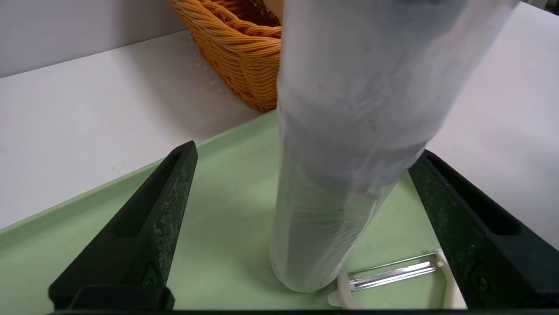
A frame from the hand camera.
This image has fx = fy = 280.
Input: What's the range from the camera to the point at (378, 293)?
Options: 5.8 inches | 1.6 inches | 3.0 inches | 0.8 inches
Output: 5.8 inches
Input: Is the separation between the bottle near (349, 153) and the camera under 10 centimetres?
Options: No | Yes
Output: Yes
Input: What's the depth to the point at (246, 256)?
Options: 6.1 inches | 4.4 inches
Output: 6.1 inches
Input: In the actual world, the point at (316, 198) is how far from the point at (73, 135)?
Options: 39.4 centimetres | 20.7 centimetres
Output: 20.7 centimetres
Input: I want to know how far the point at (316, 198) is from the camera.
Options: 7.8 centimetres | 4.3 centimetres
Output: 7.8 centimetres
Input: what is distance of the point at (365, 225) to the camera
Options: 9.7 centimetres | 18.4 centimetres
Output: 9.7 centimetres
